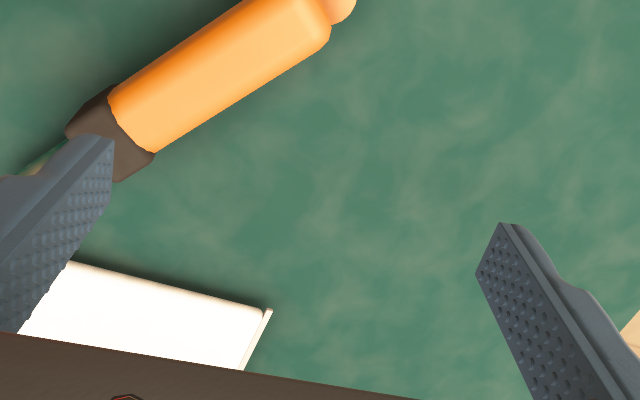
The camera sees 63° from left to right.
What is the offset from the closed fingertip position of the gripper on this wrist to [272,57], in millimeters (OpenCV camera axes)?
(-24, -85, 148)

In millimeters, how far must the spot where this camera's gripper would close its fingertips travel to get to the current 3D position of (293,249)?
289

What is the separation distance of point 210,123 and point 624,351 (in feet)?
1.028

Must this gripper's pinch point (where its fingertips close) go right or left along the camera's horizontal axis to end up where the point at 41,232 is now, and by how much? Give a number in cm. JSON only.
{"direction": "left", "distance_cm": 5.1}

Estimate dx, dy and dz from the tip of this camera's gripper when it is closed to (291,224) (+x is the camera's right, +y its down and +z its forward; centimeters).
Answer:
(-2.0, 1.7, 27.3)

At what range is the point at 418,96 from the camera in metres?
0.387

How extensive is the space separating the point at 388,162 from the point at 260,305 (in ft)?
0.557

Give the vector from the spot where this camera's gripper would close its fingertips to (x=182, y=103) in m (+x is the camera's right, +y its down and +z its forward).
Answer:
(-0.078, -0.061, 0.160)

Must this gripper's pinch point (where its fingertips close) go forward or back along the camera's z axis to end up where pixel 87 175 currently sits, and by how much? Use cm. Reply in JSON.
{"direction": "back", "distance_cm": 2.9}

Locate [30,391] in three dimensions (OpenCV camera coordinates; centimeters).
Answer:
(-3.0, 2.0, 5.5)

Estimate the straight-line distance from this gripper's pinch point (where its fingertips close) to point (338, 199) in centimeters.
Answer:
26.9

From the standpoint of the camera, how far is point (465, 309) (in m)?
0.497

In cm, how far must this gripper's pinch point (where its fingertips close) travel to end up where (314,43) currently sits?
17.3

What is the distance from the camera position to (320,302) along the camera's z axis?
0.470 meters

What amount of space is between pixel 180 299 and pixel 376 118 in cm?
21.1

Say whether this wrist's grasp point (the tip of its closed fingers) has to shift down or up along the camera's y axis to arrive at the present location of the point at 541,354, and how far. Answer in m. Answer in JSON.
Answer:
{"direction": "down", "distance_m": 0.032}

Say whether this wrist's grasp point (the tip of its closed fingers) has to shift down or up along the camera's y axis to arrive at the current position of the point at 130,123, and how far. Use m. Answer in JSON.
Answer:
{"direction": "up", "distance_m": 0.049}

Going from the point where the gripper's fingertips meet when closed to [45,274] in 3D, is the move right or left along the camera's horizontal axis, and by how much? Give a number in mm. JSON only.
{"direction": "left", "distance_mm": 53}

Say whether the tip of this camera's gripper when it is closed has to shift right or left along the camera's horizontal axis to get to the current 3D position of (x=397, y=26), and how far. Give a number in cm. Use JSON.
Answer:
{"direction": "right", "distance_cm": 5.7}

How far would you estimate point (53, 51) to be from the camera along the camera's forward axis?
1.112 ft
